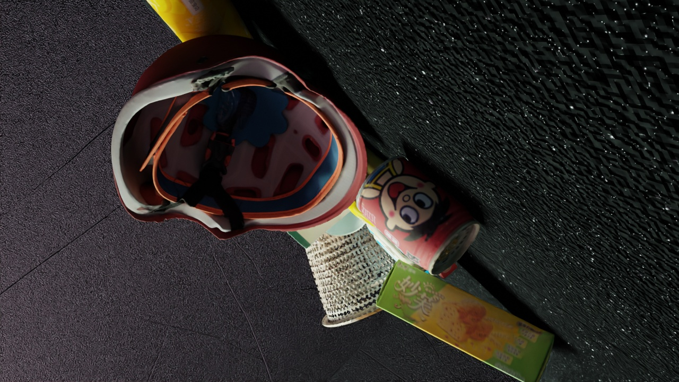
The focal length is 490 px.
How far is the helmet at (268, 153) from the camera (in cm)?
50.4
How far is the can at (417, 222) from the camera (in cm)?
43.1
